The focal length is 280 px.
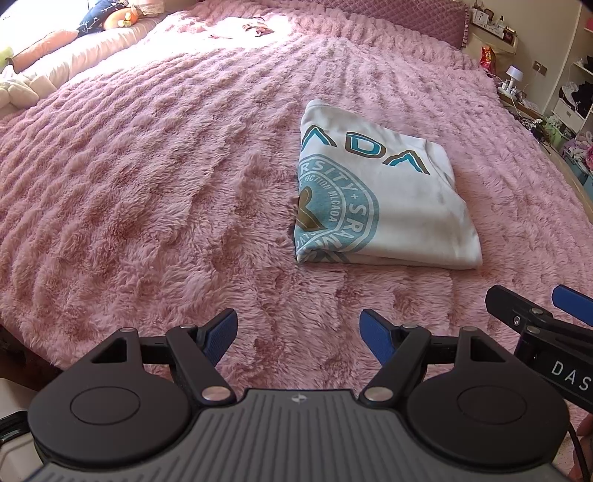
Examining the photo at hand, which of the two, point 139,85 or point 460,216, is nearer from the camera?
point 460,216

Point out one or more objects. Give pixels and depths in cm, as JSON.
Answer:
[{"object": "folded white printed shirt", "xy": [386, 193], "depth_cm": 33.0}, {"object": "fluffy pink-covered bed", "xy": [148, 185], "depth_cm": 33.1}]

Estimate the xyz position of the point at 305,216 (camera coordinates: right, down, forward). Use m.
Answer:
(0.010, -0.035, 0.311)

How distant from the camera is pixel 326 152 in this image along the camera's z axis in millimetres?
368

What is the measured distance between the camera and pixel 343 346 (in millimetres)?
244

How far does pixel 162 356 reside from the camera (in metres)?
0.082

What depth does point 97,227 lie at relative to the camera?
28.8 cm

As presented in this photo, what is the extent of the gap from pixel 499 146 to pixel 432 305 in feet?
1.872

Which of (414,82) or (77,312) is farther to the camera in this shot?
(414,82)

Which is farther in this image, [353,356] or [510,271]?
[510,271]

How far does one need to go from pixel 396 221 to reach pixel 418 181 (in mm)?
88

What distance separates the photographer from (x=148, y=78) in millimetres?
584

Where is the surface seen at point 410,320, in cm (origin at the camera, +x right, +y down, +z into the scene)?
(11.8, 7.5, 26.5)

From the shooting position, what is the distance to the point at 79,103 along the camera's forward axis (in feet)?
1.633

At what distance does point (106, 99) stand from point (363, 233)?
0.685m

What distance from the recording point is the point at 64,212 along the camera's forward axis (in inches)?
11.53

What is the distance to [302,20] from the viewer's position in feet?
3.924

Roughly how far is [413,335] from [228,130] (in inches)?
16.98
